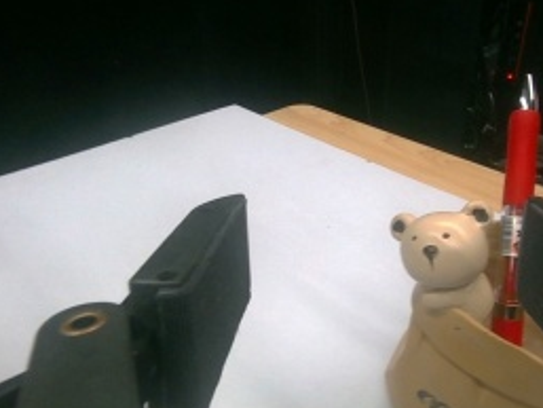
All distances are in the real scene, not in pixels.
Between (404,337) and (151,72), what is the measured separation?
44.02 inches

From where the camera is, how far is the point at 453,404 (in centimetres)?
15.0

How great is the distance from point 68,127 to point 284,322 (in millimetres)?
1004

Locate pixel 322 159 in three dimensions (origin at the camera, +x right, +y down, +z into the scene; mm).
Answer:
(46, -40, 409)

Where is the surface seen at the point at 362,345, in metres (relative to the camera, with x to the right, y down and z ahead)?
(0.046, 0.071, 0.228)

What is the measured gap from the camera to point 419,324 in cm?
15.5

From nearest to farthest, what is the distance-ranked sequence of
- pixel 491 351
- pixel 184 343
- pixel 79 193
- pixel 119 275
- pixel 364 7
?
pixel 184 343 → pixel 491 351 → pixel 119 275 → pixel 79 193 → pixel 364 7

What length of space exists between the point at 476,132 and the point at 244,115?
1.477m

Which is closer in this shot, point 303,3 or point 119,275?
point 119,275

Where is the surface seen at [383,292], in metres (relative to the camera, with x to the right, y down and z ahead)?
(0.065, 0.051, 0.259)

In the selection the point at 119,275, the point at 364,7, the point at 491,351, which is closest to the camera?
the point at 491,351

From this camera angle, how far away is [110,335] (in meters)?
0.064

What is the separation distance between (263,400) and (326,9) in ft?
4.158

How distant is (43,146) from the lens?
3.580 ft

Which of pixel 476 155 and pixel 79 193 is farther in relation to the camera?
pixel 476 155

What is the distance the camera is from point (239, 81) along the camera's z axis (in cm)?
132.4

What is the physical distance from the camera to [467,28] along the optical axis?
127.5cm

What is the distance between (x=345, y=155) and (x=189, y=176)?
5.40 inches

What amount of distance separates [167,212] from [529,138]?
0.828ft

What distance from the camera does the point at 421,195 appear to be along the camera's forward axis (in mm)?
347

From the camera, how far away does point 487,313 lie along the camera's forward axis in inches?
5.47

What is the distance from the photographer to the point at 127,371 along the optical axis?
0.187 feet

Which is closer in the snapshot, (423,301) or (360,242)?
(423,301)
